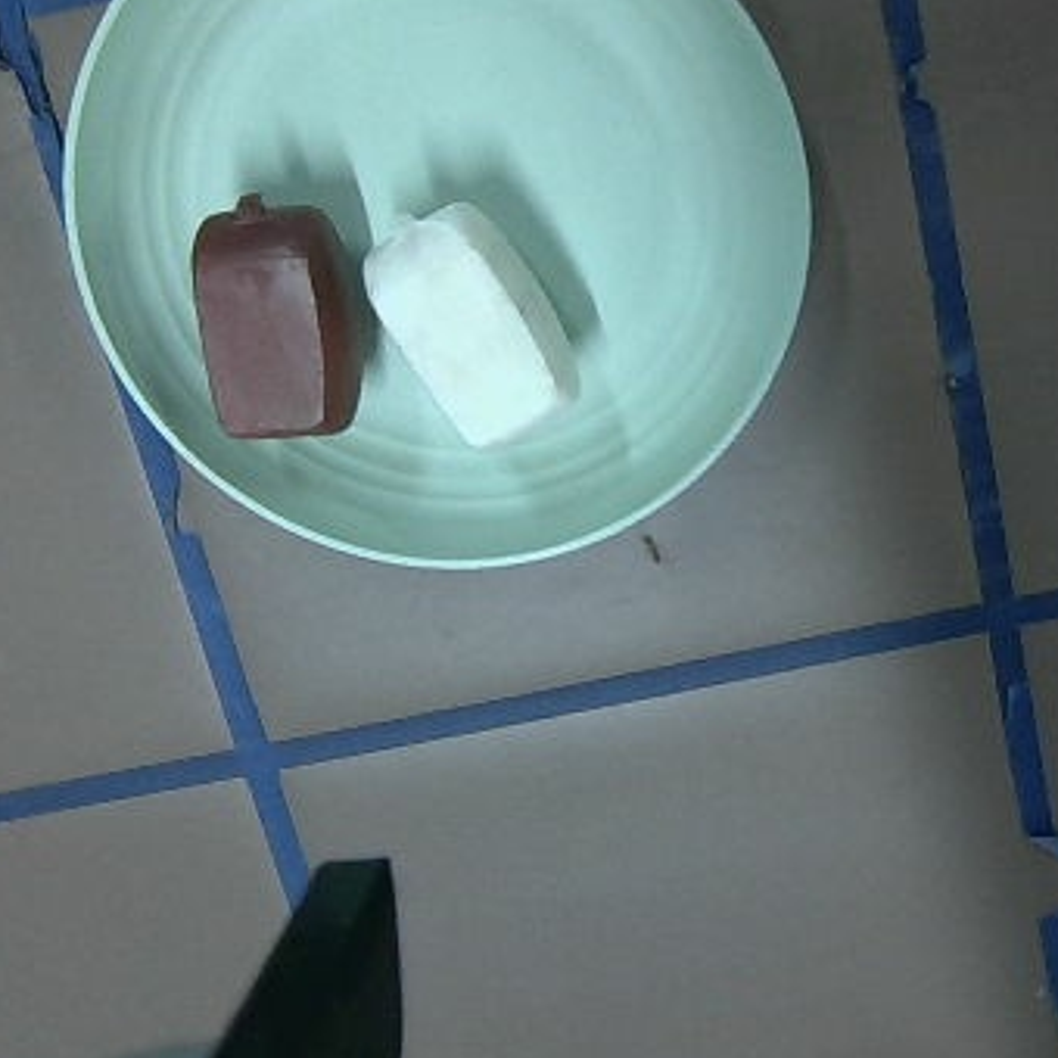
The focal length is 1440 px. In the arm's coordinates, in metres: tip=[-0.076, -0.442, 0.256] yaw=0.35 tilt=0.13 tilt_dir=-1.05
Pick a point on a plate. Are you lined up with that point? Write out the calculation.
Plate: pixel (399, 26)
Going straight down, the gripper lands at: (744, 363)
Gap right in the picture ≈ -0.092 m
Gap up in the picture ≈ 0.093 m
Picture right, in the arm's axes = (cos(yaw), sin(yaw)) = (cos(0.35), sin(0.35)) = (0.939, 0.343)
Picture up, in the arm's axes = (-sin(yaw), cos(yaw)) = (-0.343, 0.939)
Move = gap right · picture right + gap up · picture up = -0.092 · (0.939, 0.343) + 0.093 · (-0.343, 0.939) = (-0.118, 0.056) m
Target = tip + move = (-0.076, -0.442) + (-0.118, 0.056) = (-0.194, -0.386) m
Distance to move = √((-0.118)² + 0.056²) = 0.131 m
Lined up (within 0.02 m)? 0.131 ≥ 0.02, so no
